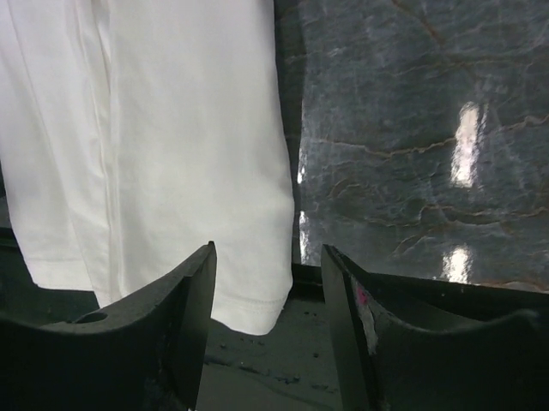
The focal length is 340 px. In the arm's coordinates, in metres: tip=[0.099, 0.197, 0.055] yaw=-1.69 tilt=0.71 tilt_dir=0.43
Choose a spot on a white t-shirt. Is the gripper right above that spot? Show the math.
White t-shirt: pixel (143, 153)
Where the gripper would land: (301, 223)
Offset right in the image ≈ -0.094 m
Offset up in the image ≈ 0.037 m
Image right, in the arm's axes = (cos(yaw), sin(yaw)) = (cos(-1.69), sin(-1.69)) = (-0.119, -0.993)
Image up, in the arm's axes = (-sin(yaw), cos(yaw)) = (0.993, -0.119)
Move = offset right × image right + offset up × image up = -0.094 × (-0.119, -0.993) + 0.037 × (0.993, -0.119) = (0.048, 0.089) m
New position = tip + move = (0.099, 0.197) + (0.048, 0.089) = (0.147, 0.286) m
Length of the move = √(0.048² + 0.089²) = 0.101 m
Lined up (within 0.02 m)? 0.101 ≥ 0.02, so no
